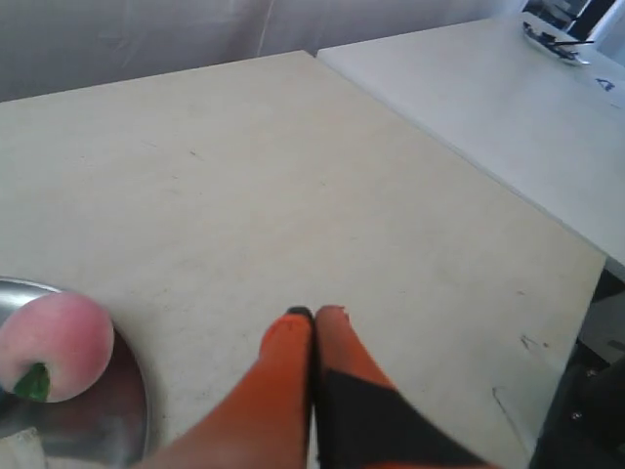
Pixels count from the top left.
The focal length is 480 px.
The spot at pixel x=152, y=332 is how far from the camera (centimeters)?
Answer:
Its depth is about 44.2 centimetres.
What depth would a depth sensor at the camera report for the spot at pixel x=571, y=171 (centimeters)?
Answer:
Close to 101.2 centimetres.
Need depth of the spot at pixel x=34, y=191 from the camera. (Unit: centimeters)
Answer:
Estimated at 51.8 centimetres.
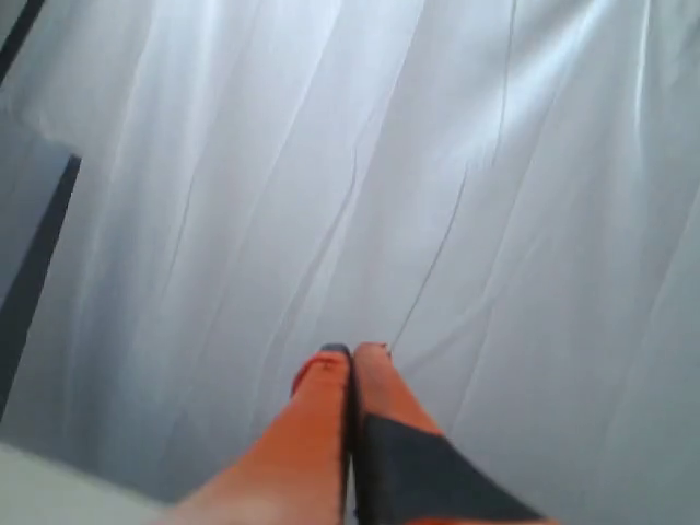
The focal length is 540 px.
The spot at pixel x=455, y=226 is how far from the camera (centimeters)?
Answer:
Its depth is about 81.1 centimetres.
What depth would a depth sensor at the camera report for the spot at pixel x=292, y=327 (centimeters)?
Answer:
Close to 81.5 centimetres.
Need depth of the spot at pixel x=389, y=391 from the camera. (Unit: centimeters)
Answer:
Estimated at 9.3 centimetres.
